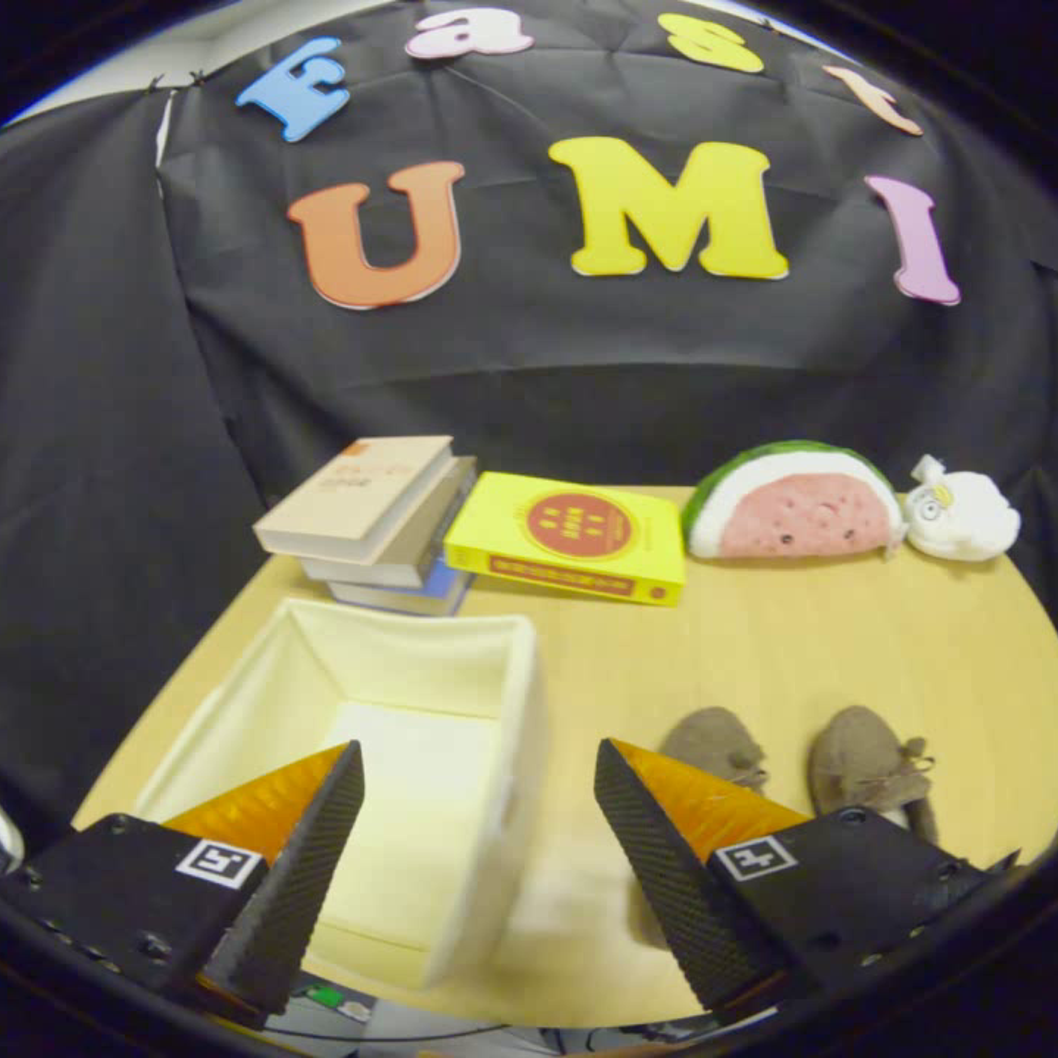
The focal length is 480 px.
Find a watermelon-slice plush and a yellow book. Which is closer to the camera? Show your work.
Watermelon-slice plush: at (792, 504), depth ≈ 47.1 cm
Yellow book: at (570, 535), depth ≈ 53.8 cm
Depths: 47.1 < 53.8
Closer: watermelon-slice plush
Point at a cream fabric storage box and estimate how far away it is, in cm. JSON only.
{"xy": [478, 647], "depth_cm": 30.4}
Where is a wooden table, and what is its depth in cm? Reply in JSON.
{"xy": [801, 632], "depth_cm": 42.5}
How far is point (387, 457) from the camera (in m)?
0.684
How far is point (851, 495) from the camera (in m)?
0.447
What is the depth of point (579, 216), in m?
0.588
